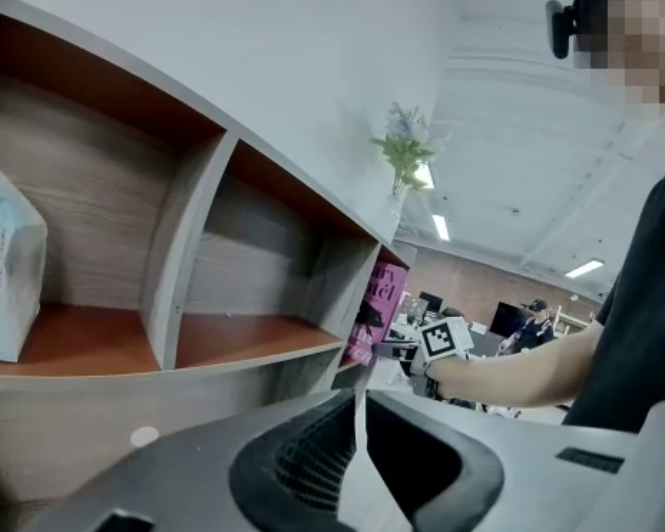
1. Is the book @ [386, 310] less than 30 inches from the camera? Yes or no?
yes
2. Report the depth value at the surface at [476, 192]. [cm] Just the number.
261.8
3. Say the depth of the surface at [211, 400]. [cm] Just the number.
34.7
